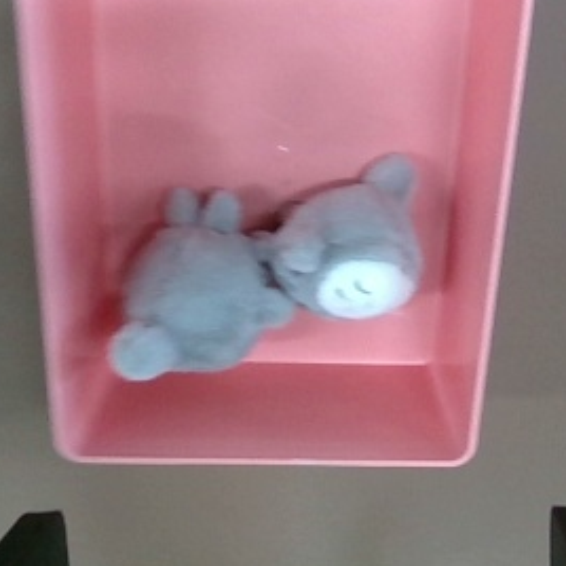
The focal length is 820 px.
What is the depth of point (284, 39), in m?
0.484
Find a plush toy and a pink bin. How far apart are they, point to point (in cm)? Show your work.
Plush toy: pixel (201, 300), depth: about 47.3 cm
Pink bin: pixel (248, 30), depth: about 48.1 cm
Offset in the image plane: about 16.0 cm
Depth offset = 48.1 - 47.3 = 0.8 cm
Total distance = sqrt(offset in the image plane^2 + depth offset^2) = sqrt(16.0^2 + 0.8^2) = 16.0 cm
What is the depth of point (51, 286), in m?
0.434
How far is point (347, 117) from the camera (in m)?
0.504
